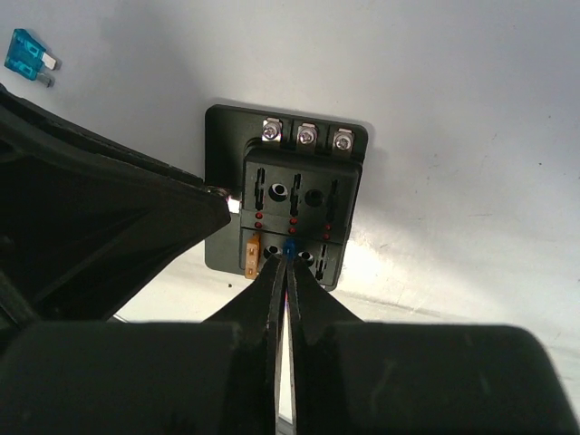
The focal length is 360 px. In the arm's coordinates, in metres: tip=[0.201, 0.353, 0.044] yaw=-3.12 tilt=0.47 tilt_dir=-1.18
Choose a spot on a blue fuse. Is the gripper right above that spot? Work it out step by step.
Blue fuse: pixel (27, 58)
Where the gripper would land: (285, 246)
Gap right in the image ≈ -0.121 m
Gap up in the image ≈ 0.079 m
Image right, in the arm's axes = (cos(yaw), sin(yaw)) = (cos(-3.12), sin(-3.12)) = (-1.000, -0.022)
Image up, in the arm's axes = (-sin(yaw), cos(yaw)) = (0.022, -1.000)
Move = gap right · image right + gap up · image up = -0.121 · (-1.000, -0.022) + 0.079 · (0.022, -1.000) = (0.123, -0.076) m
New position = tip + move = (0.201, 0.353) + (0.123, -0.076) = (0.324, 0.277) m
Length of the move = √(0.123² + (-0.076)²) = 0.145 m
Lined up (within 0.02 m)? 0.145 ≥ 0.02, so no
